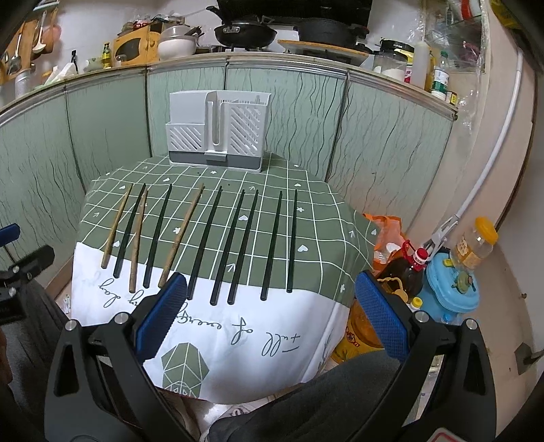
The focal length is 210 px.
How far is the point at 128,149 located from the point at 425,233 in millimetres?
1367

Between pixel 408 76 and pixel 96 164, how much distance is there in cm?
131.2

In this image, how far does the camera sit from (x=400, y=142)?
61.3 cm

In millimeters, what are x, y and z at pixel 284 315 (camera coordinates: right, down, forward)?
(17, 113, 221)

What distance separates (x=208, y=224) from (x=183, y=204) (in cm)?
7.9

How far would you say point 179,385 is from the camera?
0.467ft

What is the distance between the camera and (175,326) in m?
0.185

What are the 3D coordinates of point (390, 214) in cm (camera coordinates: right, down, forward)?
(51.1, -1.2, 78.5)

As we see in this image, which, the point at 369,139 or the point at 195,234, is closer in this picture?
the point at 195,234

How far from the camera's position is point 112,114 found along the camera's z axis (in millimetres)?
629

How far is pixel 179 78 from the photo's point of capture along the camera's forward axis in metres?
0.695

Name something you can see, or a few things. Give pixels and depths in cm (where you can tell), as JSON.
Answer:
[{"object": "jar", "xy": [476, 243]}, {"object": "green checked cloth", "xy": [323, 238], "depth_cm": 32.9}, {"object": "blue container", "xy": [452, 282]}]

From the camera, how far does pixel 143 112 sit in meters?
0.811

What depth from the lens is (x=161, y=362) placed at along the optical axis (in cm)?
15.2

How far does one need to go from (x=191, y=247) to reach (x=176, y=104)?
1.150ft

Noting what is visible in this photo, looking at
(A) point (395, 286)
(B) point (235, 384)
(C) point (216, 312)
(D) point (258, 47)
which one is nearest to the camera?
(B) point (235, 384)

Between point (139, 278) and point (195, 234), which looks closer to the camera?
point (139, 278)

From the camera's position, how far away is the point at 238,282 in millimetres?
249
